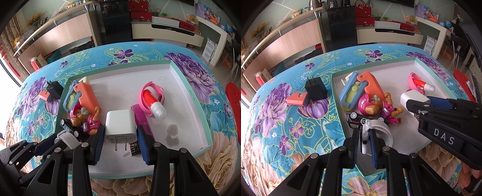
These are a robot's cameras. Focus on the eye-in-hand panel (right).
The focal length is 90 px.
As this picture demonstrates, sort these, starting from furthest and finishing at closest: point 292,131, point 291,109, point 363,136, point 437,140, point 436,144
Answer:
point 291,109, point 292,131, point 436,144, point 363,136, point 437,140

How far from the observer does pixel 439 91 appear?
20.9 centimetres

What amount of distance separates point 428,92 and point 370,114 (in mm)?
179

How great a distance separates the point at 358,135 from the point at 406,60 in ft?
0.938

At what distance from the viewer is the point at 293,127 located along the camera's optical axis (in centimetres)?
16.9

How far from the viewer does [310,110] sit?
0.640ft

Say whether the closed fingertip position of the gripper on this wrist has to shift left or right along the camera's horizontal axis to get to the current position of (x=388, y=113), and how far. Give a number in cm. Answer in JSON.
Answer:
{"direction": "right", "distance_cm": 4.1}

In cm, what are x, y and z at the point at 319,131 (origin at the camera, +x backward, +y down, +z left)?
(-16.8, 5.0, 8.8)

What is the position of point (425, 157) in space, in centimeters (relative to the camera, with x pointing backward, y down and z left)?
(-12.9, 9.9, -11.9)

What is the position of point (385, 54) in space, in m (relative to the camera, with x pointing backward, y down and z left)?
(-0.305, -0.196, -0.086)

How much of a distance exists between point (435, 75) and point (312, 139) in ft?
1.213

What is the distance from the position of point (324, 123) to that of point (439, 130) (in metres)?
0.188

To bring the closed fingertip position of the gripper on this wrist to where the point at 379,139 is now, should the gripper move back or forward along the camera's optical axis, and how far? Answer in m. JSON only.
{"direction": "back", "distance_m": 0.033}

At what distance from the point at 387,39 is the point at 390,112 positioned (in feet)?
4.776

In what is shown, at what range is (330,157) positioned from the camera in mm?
61

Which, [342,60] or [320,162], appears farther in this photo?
[342,60]

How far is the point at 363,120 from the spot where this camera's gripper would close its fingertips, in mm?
18

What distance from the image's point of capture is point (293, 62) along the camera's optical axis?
116.1 centimetres

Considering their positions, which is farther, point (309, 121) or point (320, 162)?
point (309, 121)

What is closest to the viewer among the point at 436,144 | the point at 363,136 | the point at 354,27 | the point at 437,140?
the point at 437,140

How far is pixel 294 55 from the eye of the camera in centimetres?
106.8

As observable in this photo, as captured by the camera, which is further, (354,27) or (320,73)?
(354,27)

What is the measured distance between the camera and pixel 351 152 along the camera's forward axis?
72 millimetres

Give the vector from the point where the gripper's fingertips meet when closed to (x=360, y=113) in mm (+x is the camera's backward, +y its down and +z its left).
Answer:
(-54, -20, 6)

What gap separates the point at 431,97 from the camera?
130mm

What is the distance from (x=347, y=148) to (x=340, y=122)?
7.7cm

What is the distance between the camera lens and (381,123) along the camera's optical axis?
0.392 ft
